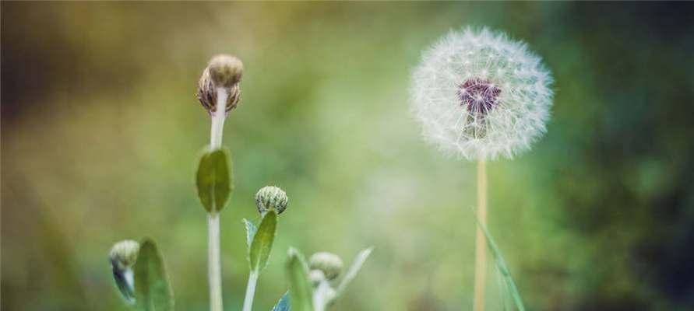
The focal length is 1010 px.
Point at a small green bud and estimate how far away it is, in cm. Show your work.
Pixel: (125, 267)
Opposite edges: (123, 240), (128, 302)
Apparent size = √((128 − 123)² + (302 − 240)²) = 62 px
Physical size ≈ 1.7 cm
Depth = focal length × physical size / apparent size = 1010 × 1.7 / 62 = 27.7 cm
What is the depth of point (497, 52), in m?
0.375
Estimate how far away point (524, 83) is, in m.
0.372
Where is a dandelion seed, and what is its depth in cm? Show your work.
Pixel: (480, 95)
Opposite edges: (413, 78), (547, 112)
Apparent size = √((547 − 413)² + (112 − 78)²) = 138 px
Physical size ≈ 5.0 cm
Depth = focal length × physical size / apparent size = 1010 × 5.0 / 138 = 36.6 cm
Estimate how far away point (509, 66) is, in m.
0.370
